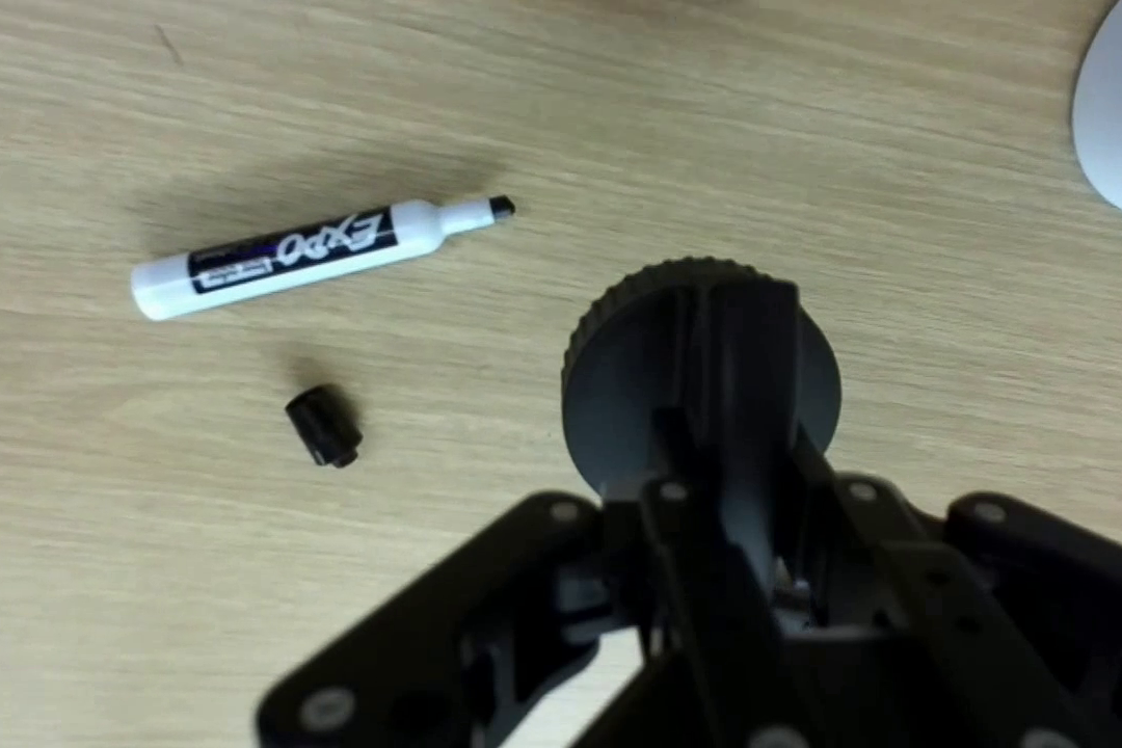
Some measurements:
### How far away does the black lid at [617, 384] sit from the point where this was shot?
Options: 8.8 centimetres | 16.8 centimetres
16.8 centimetres

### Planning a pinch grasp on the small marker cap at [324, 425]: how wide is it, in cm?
2.3 centimetres

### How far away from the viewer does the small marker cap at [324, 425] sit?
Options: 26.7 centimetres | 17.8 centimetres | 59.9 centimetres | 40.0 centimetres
26.7 centimetres

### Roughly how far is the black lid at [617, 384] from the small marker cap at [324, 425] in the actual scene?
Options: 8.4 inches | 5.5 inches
5.5 inches

